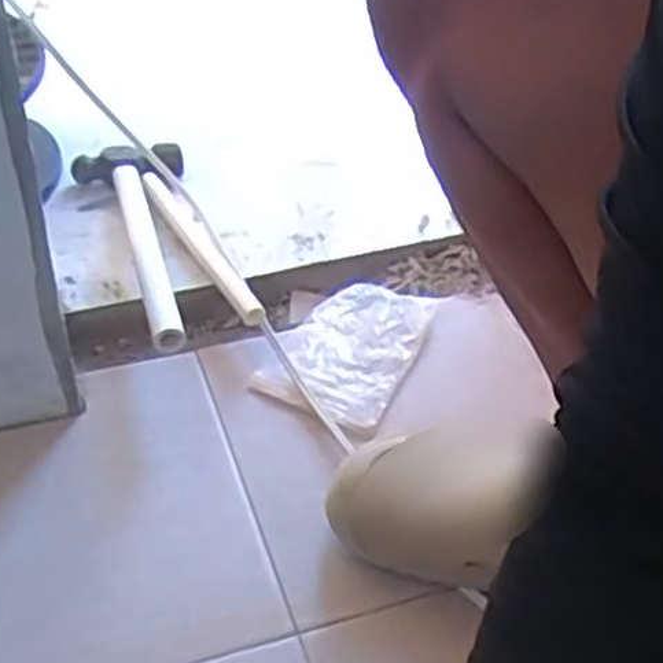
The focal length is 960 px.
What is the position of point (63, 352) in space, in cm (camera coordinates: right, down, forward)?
(-19.9, 1.5, 71.6)

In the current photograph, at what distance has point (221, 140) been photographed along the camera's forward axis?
5.089 feet

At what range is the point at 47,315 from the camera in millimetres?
694

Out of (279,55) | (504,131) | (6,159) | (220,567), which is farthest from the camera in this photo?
(279,55)

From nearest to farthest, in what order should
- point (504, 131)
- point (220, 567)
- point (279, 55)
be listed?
point (504, 131), point (220, 567), point (279, 55)

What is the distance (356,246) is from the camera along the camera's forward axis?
1.857 m

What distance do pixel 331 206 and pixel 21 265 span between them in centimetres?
117.2

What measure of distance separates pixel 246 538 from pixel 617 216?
1.445 feet

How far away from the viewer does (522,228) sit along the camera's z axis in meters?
0.479

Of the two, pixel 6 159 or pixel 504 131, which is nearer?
pixel 504 131

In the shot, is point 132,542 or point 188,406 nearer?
point 132,542

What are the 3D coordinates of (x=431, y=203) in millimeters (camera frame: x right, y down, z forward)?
(192, -244, 1856)

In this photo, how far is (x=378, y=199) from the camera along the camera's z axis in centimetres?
182.9

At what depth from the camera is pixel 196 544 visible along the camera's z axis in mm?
688

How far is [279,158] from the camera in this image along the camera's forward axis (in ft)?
5.418

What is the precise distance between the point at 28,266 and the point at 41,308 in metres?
0.035

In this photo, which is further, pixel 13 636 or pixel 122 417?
pixel 122 417

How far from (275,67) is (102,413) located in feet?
3.156

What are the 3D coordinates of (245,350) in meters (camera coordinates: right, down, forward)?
(-0.073, 0.016, 0.819)

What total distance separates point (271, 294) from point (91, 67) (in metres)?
0.501

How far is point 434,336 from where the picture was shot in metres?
0.830

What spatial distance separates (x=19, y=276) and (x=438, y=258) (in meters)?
0.383

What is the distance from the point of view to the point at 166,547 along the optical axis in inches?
27.00
